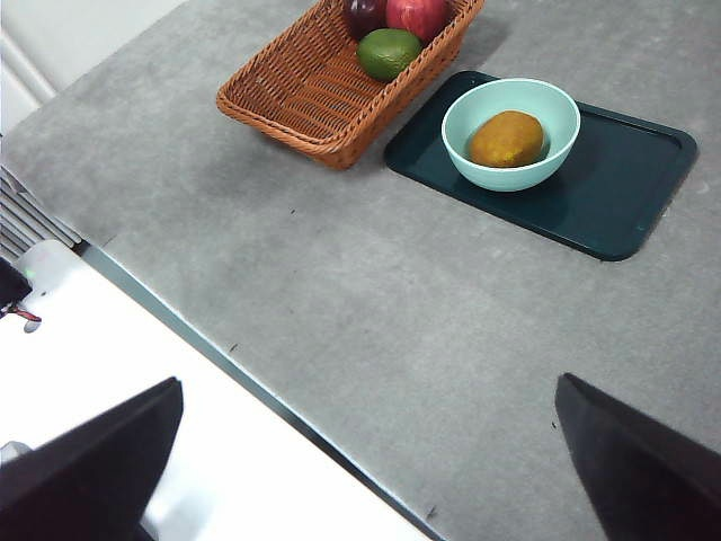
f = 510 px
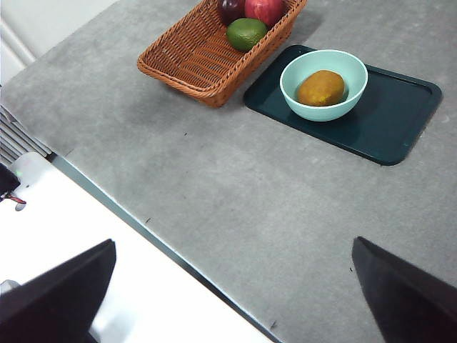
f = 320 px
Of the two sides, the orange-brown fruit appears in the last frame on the right.
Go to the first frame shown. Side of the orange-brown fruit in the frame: right.
